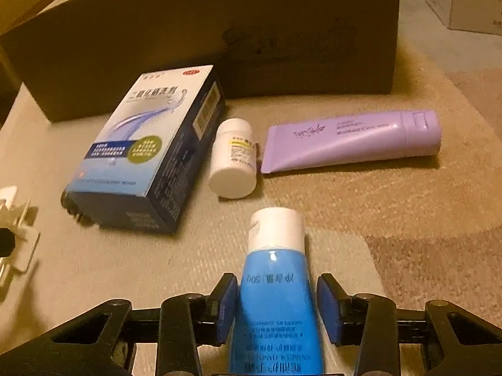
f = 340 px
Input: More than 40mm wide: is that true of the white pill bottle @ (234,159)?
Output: no
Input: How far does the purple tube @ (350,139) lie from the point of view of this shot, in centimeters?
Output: I'd estimate 19.3cm.
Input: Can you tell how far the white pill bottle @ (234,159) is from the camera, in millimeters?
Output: I'd say 186mm.
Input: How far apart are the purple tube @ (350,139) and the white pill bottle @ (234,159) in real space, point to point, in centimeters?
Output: Estimated: 6.8cm.
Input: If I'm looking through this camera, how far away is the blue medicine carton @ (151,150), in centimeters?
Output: Its depth is about 18.1cm.
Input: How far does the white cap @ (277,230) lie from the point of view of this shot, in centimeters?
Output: It's roughly 14.3cm from the lens.
